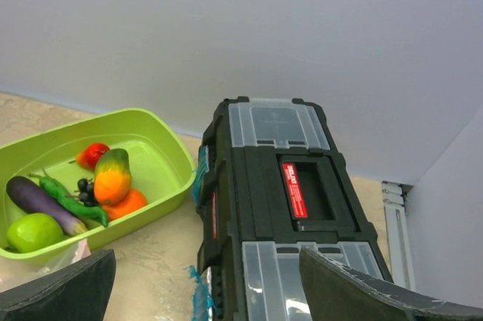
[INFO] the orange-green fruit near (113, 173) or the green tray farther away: The green tray.
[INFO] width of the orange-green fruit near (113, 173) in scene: 59 mm.
